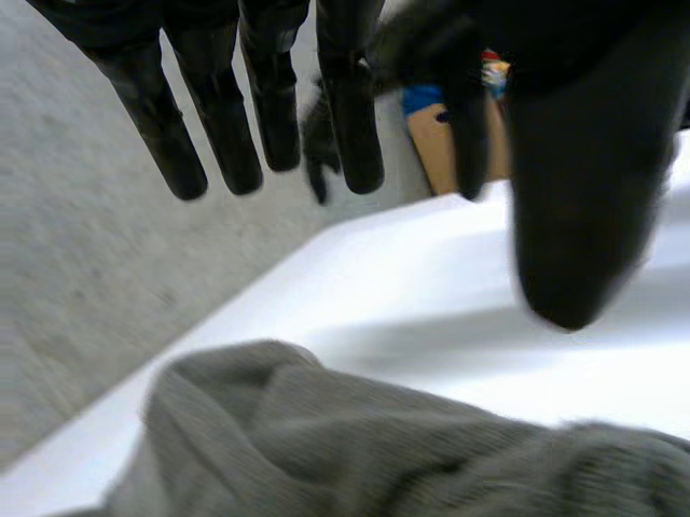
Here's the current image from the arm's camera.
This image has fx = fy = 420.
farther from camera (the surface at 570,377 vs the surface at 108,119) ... The surface at 108,119
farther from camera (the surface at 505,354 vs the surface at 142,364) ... The surface at 142,364
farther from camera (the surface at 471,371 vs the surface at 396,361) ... The surface at 396,361
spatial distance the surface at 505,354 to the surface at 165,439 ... 268 mm
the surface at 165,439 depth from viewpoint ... 324 mm
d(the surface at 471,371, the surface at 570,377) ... 70 mm
